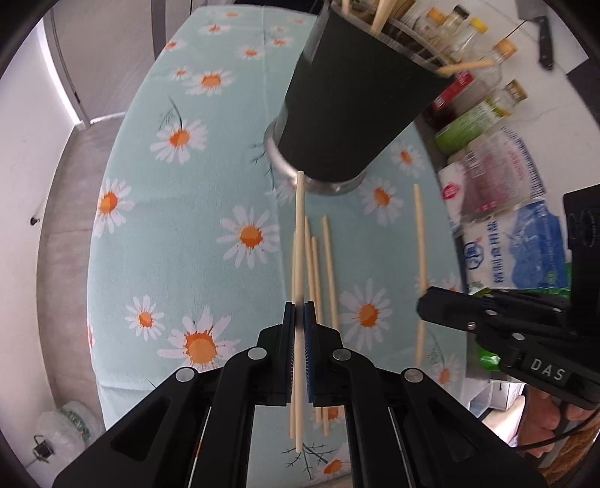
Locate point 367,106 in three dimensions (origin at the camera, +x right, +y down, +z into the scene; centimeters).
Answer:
(4.3, -9.4, 12.6)

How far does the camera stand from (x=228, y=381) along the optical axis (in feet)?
0.21

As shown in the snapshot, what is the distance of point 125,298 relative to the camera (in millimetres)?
153

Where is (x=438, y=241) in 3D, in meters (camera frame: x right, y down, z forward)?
(0.181, -0.013, 0.270)

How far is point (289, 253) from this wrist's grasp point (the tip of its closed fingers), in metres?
0.08

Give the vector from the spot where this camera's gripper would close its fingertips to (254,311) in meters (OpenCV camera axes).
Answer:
(-0.039, 0.015, 0.055)

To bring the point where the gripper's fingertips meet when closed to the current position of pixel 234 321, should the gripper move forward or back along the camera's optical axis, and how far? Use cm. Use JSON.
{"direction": "forward", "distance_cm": 4.8}

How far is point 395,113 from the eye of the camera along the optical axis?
129 millimetres

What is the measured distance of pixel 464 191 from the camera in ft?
0.84

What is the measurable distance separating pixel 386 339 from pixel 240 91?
13.23 inches

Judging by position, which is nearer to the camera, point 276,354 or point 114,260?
point 276,354

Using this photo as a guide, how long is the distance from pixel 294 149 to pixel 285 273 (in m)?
0.11

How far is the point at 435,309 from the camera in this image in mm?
124

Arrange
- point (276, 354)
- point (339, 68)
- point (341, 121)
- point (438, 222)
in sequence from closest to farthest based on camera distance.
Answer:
1. point (276, 354)
2. point (339, 68)
3. point (341, 121)
4. point (438, 222)

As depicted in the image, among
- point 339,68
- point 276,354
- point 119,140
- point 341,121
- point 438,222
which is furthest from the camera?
point 438,222

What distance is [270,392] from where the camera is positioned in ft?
0.22

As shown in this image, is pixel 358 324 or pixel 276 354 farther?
pixel 358 324

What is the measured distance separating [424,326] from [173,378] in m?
0.26

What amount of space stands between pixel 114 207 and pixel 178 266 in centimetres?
9.3

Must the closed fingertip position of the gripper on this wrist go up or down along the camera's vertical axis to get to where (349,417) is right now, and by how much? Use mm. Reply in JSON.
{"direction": "down", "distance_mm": 19}

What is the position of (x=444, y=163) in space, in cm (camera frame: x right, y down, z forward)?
(24.9, -15.3, 32.7)

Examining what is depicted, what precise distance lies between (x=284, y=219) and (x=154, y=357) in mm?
170

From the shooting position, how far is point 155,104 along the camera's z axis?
0.644 feet

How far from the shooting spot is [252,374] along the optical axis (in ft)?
0.24

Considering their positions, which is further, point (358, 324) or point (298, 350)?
point (358, 324)

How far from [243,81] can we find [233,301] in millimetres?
273

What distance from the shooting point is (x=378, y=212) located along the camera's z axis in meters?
0.25
